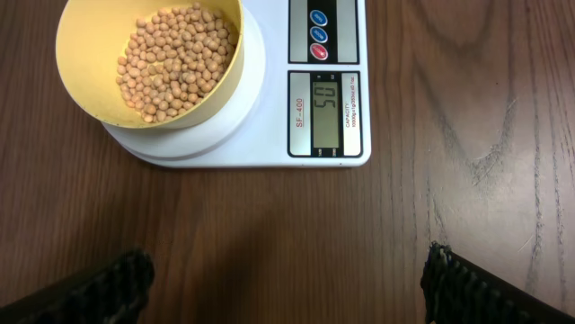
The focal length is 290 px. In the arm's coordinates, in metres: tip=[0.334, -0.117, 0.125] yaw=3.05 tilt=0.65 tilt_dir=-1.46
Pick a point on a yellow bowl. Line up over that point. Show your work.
Yellow bowl: at (85, 85)
Spot straight below the gripper: (313, 238)
Error right in the image ≈ -0.139 m
Error up in the image ≈ 0.097 m
Image right, in the arm's axes = (cos(yaw), sin(yaw)) = (cos(3.05), sin(3.05)) = (-0.996, 0.091)
Image up, in the arm's axes = (-sin(yaw), cos(yaw)) = (-0.091, -0.996)
Move = error right · image right + error up · image up = -0.139 · (-0.996, 0.091) + 0.097 · (-0.091, -0.996) = (0.130, -0.109) m
New position = tip + move = (0.334, -0.117) + (0.130, -0.109) = (0.464, -0.226) m
Length of the move = √(0.130² + (-0.109)²) = 0.170 m
Lined up before the move (within 0.02 m)? 0.170 ≥ 0.02, so no
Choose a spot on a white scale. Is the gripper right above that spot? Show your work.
White scale: at (261, 135)
Spot straight below the gripper: (313, 238)
Error right in the image ≈ -0.036 m
Error up in the image ≈ 0.074 m
Image right, in the arm's axes = (cos(yaw), sin(yaw)) = (cos(3.05), sin(3.05)) = (-0.996, 0.091)
Image up, in the arm's axes = (-sin(yaw), cos(yaw)) = (-0.091, -0.996)
Move = error right · image right + error up · image up = -0.036 · (-0.996, 0.091) + 0.074 · (-0.091, -0.996) = (0.029, -0.077) m
New position = tip + move = (0.334, -0.117) + (0.029, -0.077) = (0.363, -0.194) m
Length of the move = √(0.029² + (-0.077)²) = 0.082 m
Lined up (within 0.02 m)? 0.082 ≥ 0.02, so no
